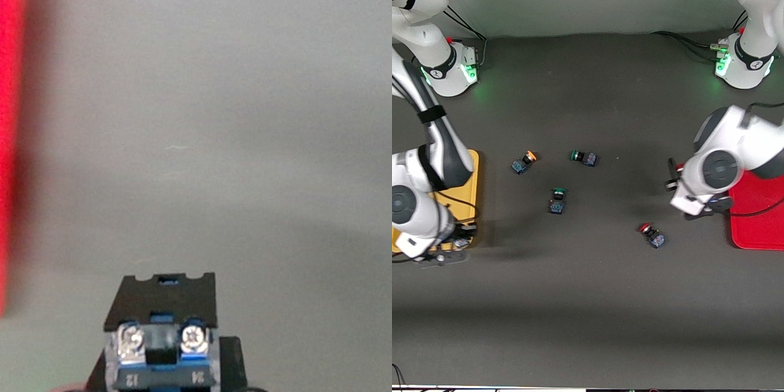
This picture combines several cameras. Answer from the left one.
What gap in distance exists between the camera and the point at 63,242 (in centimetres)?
31.5

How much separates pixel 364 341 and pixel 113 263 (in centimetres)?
17.5

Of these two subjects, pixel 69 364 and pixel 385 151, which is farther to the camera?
pixel 69 364

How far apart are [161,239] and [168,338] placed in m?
0.192

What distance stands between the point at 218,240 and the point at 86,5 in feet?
0.502

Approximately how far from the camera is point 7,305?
349 mm

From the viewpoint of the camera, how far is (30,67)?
26.7cm

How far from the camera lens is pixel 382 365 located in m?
0.315

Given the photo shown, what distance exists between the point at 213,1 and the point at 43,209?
0.167 metres

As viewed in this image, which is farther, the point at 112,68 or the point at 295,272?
the point at 295,272

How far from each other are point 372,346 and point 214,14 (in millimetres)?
232

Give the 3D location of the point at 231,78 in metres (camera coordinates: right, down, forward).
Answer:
(0.019, -0.062, 0.251)

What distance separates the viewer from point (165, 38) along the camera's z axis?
0.249 meters

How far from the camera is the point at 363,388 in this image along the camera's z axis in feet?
1.071

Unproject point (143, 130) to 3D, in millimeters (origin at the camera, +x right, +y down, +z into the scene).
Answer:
(-30, -37, 272)

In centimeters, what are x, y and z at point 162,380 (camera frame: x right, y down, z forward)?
(-0.8, 4.4, 11.1)

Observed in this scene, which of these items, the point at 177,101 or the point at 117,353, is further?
the point at 177,101

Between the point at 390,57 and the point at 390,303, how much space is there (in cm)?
15.2

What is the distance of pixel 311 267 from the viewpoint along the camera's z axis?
292 mm

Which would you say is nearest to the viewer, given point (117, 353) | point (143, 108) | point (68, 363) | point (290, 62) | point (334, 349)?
point (117, 353)

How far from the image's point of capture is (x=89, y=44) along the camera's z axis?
0.256 meters

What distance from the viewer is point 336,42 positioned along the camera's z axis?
23.5 cm

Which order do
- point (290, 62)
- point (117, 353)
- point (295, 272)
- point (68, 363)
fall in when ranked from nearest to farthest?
point (117, 353) → point (290, 62) → point (295, 272) → point (68, 363)
